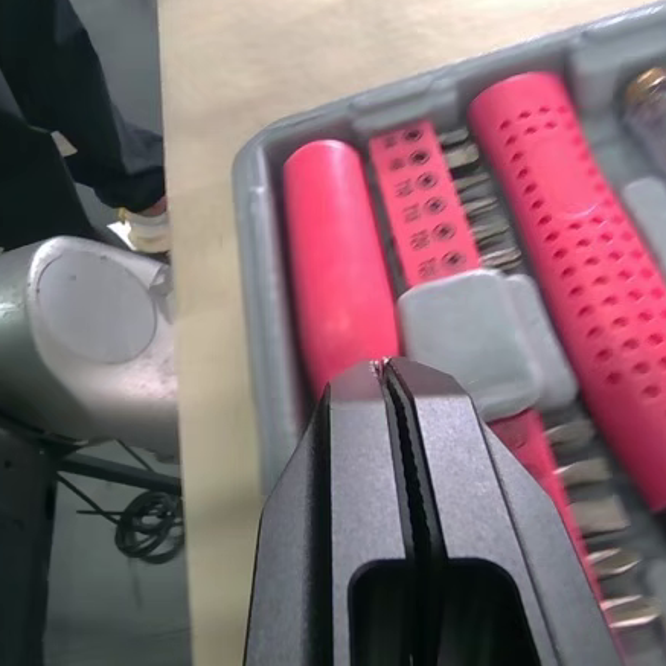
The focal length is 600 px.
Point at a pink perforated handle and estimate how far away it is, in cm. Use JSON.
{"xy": [646, 381], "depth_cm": 10.7}
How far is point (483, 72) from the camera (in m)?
0.151
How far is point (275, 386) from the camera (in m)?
0.126
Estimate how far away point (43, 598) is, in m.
0.218
